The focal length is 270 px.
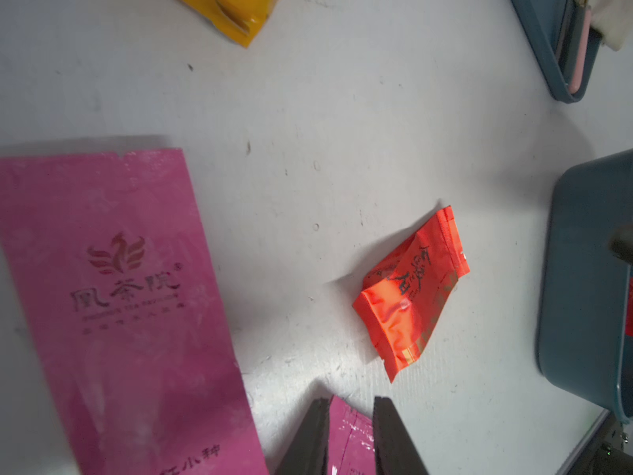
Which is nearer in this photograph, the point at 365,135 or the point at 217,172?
the point at 217,172

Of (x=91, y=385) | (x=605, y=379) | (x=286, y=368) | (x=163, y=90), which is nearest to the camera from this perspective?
(x=91, y=385)

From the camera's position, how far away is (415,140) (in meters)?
0.18

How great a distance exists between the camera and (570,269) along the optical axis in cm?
25.4

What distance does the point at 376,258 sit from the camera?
0.534 feet

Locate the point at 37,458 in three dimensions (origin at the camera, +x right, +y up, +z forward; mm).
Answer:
(-94, -70, 91)

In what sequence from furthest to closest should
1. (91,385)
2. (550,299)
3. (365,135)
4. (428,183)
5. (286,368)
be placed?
1. (550,299)
2. (428,183)
3. (365,135)
4. (286,368)
5. (91,385)

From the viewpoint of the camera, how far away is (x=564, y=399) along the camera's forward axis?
299mm

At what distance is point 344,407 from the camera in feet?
0.48

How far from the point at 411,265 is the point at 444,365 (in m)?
0.09

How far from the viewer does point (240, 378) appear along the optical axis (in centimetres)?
11.2

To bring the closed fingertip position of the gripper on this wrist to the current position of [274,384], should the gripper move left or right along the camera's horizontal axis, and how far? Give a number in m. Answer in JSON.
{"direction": "left", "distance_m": 0.024}

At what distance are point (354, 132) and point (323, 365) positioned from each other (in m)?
0.12

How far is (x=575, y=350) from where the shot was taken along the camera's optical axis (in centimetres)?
23.6

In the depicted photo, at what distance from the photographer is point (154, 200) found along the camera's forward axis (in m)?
0.10

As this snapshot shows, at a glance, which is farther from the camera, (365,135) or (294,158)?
(365,135)

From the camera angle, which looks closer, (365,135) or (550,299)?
(365,135)

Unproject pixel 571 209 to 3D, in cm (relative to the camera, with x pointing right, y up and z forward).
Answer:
(26.5, 2.7, 26.7)

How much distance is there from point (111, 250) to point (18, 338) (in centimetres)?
3.9

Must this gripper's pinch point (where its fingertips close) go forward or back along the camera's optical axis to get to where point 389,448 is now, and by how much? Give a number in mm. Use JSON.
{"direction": "back", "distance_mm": 30}

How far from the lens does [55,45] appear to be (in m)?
0.10

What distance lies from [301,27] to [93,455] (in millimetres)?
187

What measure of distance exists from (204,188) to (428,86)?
0.541 feet

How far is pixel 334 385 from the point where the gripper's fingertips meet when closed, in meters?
0.06

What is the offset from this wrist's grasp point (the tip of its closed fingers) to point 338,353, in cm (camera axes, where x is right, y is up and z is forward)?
(0.9, -0.9, 5.5)

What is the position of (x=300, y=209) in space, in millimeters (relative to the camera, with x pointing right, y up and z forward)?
(-8, 13, 138)

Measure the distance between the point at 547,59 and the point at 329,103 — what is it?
0.26 m
